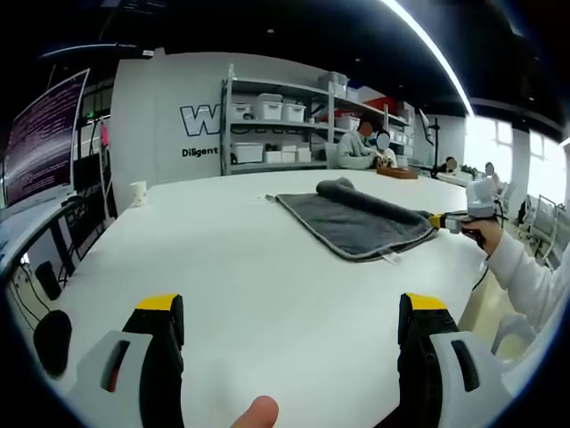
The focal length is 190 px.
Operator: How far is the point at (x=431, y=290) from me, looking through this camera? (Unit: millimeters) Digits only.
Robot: 189
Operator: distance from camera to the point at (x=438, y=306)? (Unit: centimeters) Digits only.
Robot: 6.9
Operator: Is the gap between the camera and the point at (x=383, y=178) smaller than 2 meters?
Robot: Yes
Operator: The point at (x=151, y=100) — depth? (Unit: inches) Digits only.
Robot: 67.3
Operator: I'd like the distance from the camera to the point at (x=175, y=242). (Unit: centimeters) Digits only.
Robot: 31.3
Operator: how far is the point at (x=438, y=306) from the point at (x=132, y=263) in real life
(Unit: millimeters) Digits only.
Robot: 384
